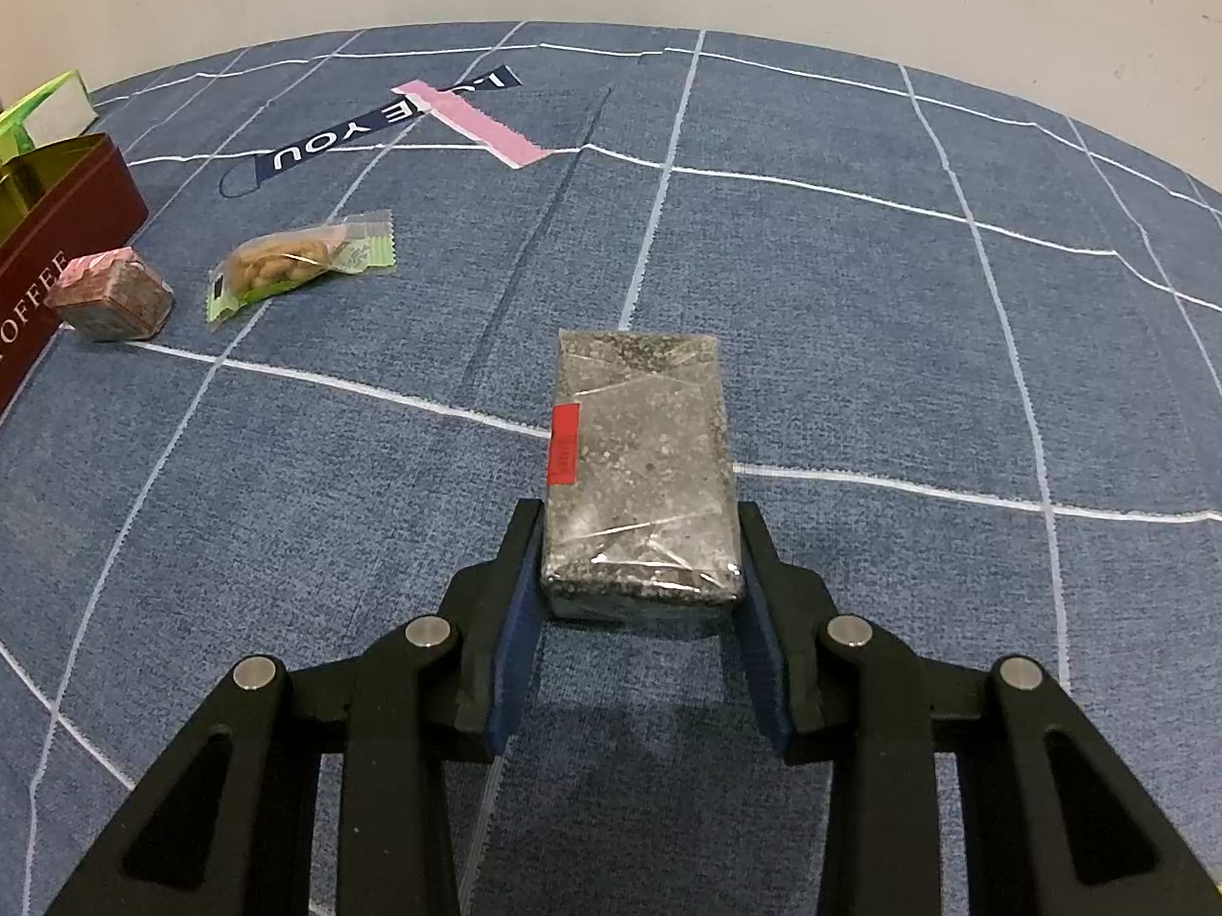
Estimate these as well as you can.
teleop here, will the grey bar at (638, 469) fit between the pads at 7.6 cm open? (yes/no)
yes
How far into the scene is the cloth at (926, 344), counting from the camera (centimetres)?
16.3 cm
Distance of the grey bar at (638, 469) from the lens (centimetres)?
10.8 cm
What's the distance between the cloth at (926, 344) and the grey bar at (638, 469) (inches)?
4.2 in
